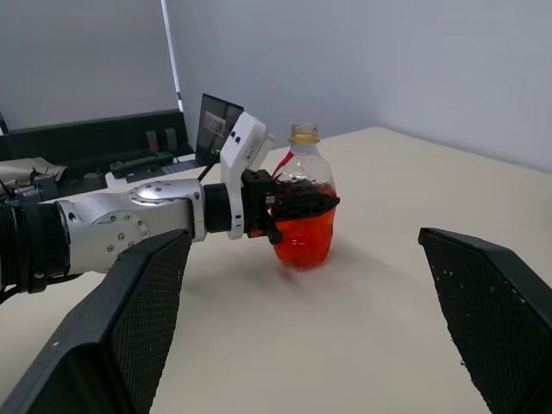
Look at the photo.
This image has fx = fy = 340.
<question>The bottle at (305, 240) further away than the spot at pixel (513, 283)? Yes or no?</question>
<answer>yes</answer>
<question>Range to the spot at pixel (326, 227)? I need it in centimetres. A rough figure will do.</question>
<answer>roughly 37 cm</answer>
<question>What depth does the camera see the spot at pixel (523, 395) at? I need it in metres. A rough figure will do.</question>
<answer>roughly 0.06 m</answer>
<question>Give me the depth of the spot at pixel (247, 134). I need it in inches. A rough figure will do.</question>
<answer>roughly 12 in</answer>
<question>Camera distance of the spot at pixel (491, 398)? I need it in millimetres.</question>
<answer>roughly 71 mm</answer>
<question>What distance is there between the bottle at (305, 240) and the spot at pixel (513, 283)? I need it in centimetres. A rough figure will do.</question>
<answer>roughly 31 cm</answer>
